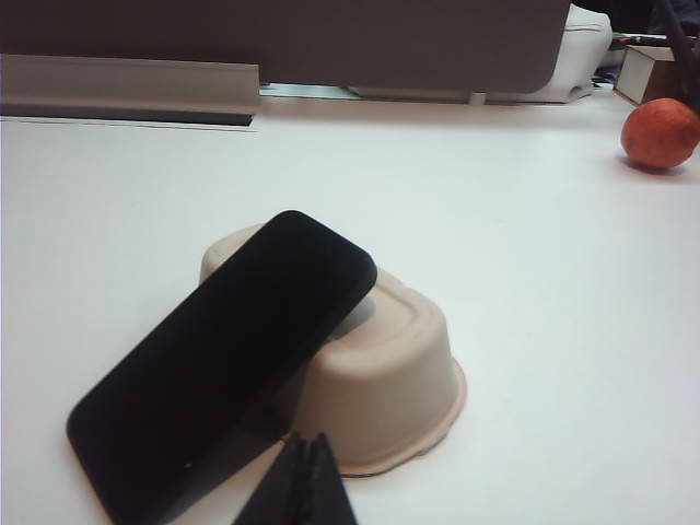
Input: Is the strip of image to the left of the phone narrower than the strip to its right?
Output: yes
Input: If the phone were pushed sideways toward the image's middle, would it go right or left?
Output: right
